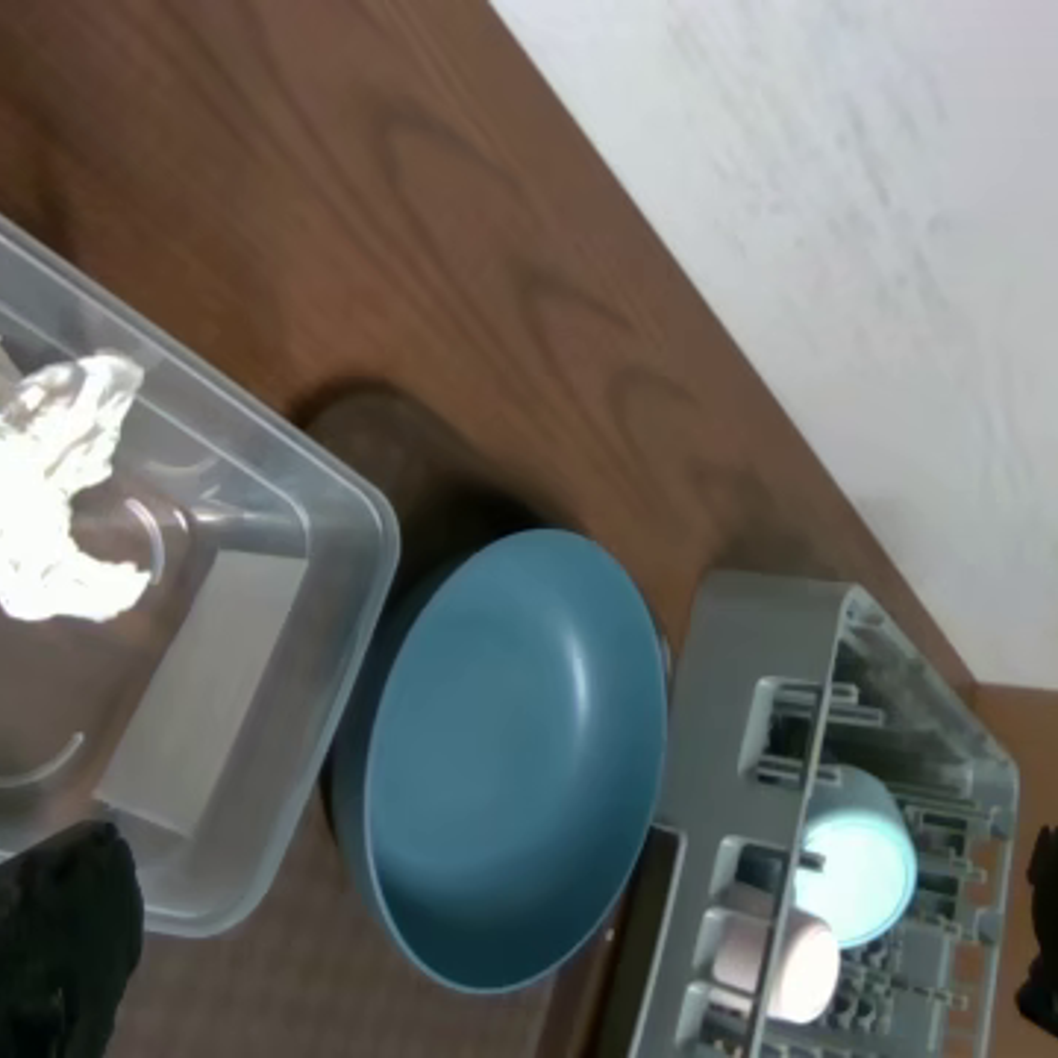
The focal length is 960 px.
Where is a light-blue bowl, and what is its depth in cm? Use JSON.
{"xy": [498, 759], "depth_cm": 47.3}
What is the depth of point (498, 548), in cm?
40.4
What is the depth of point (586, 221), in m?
0.530
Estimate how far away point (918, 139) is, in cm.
46.9
